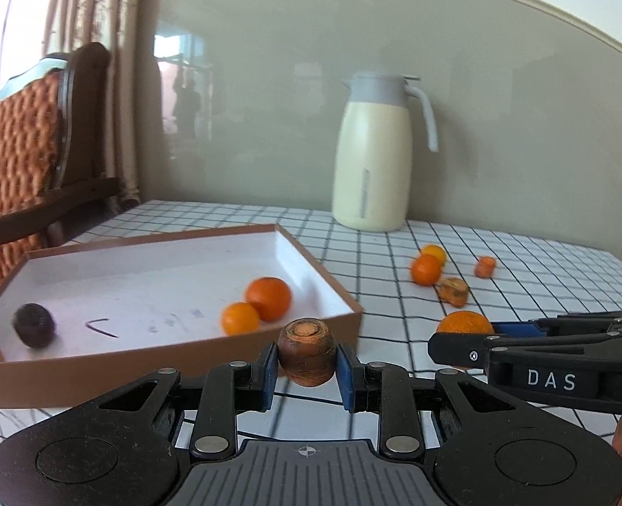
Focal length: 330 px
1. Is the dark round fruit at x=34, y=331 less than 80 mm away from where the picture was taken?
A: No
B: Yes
A
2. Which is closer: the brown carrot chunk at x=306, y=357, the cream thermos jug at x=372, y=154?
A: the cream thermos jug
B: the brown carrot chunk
B
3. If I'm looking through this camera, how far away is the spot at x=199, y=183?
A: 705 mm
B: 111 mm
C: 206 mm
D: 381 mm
A
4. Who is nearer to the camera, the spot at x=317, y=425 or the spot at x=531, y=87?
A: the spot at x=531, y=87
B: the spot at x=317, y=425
B
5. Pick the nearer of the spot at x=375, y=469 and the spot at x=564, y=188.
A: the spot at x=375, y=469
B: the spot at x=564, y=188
A
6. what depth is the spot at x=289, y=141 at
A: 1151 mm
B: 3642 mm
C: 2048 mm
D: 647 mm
D
